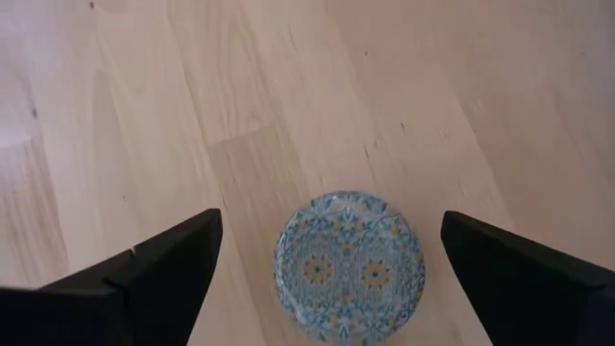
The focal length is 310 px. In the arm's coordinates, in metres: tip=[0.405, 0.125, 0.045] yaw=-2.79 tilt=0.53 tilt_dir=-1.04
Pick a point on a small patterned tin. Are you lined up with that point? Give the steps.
Small patterned tin: pixel (348, 267)
Spot straight below the gripper: (336, 224)
Gap right in the image ≈ 0.005 m
Gap up in the image ≈ -0.016 m
Image right, in the arm's axes = (cos(yaw), sin(yaw)) = (cos(-2.79), sin(-2.79)) = (-0.939, -0.344)
Image up, in the arm's axes = (-sin(yaw), cos(yaw)) = (0.344, -0.939)
Move = gap right * image right + gap up * image up = 0.005 * (-0.939, -0.344) + (-0.016) * (0.344, -0.939) = (-0.010, 0.013) m
New position = tip + move = (0.405, 0.125) + (-0.010, 0.013) = (0.395, 0.138) m
Distance to move = sqrt((-0.010)^2 + 0.013^2) = 0.016 m
Lined up (within 0.02 m)? 0.016 < 0.02, so yes
